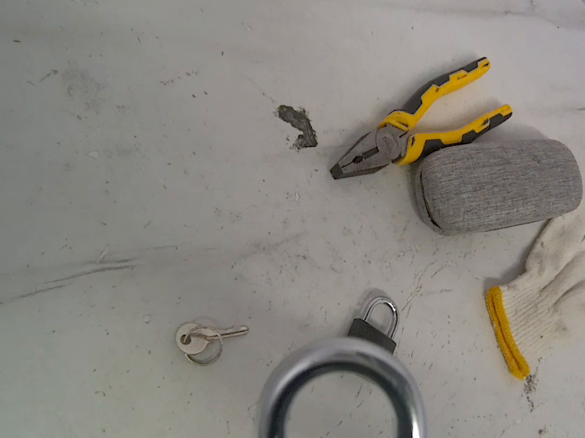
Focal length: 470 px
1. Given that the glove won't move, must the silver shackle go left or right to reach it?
Right
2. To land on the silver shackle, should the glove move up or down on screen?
Down
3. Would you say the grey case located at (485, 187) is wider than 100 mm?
No
